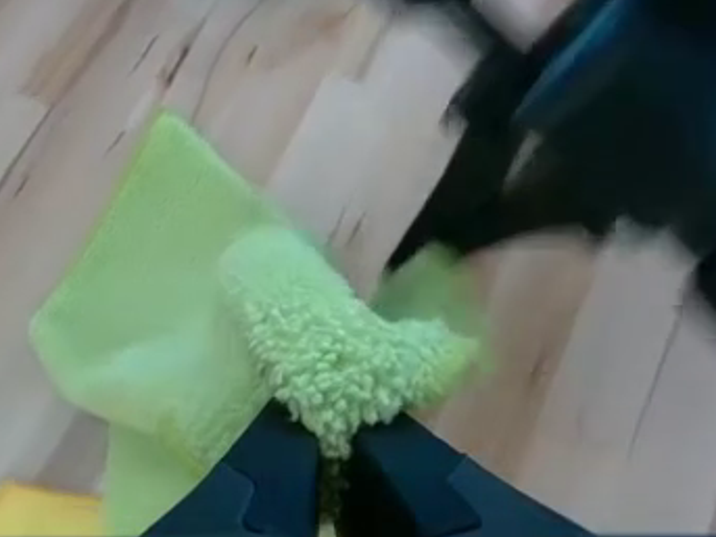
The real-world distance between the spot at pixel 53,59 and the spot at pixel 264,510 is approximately 38.2 centimeters.
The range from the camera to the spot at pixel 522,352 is 35.1 centimeters.
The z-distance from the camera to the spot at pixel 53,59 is 37.3 centimeters.
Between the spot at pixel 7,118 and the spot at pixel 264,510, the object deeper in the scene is the spot at pixel 7,118.
